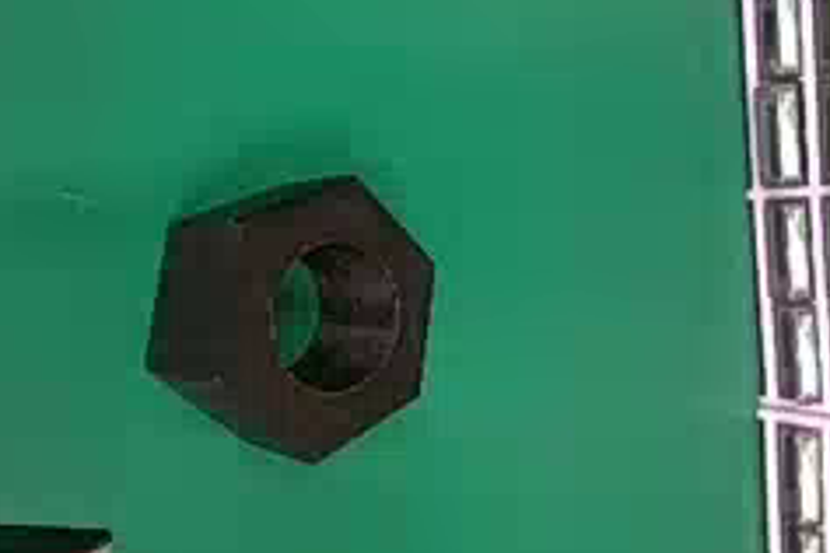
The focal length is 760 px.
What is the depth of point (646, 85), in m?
0.474
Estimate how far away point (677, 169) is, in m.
0.502
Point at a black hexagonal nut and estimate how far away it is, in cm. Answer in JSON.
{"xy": [299, 407], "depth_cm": 24.4}
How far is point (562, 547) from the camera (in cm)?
41.3
